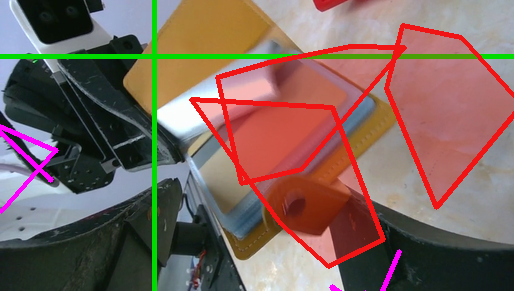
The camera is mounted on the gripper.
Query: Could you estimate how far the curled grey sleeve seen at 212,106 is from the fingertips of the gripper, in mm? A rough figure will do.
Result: 48 mm.
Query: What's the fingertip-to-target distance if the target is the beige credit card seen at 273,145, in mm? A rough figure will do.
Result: 30 mm.
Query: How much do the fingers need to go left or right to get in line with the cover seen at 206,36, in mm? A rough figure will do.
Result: 28 mm left.
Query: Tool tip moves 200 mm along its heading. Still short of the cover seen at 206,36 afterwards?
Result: Nope.
